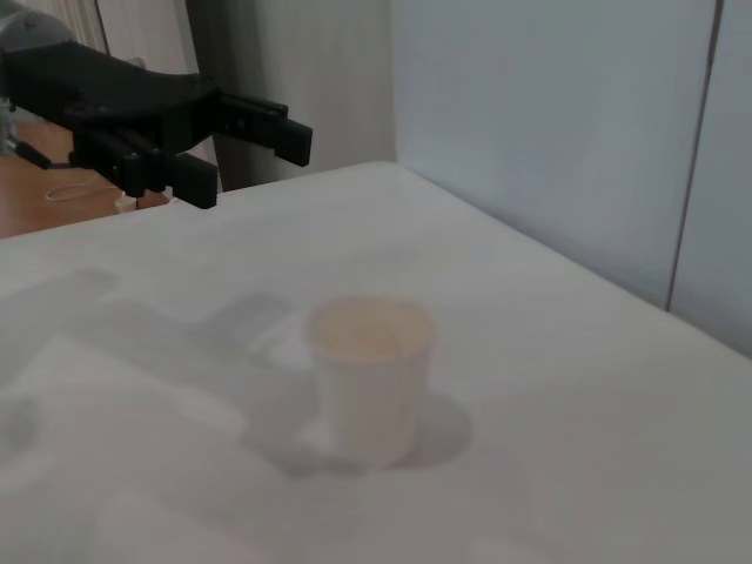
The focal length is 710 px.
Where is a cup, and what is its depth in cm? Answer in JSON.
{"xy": [369, 341], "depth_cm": 42.5}
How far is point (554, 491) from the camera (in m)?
0.40
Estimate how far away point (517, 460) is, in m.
0.42
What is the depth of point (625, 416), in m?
0.45
